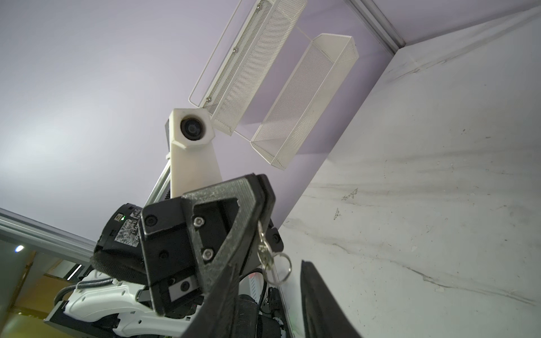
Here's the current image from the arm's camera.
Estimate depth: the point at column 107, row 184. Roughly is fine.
about 552 millimeters
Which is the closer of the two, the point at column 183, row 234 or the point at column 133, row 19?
the point at column 183, row 234
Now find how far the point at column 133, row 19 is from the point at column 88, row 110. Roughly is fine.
about 245 millimeters
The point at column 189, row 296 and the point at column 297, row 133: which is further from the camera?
the point at column 297, row 133
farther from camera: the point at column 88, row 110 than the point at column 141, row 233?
yes
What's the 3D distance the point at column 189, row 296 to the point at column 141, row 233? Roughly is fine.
about 52 millimeters
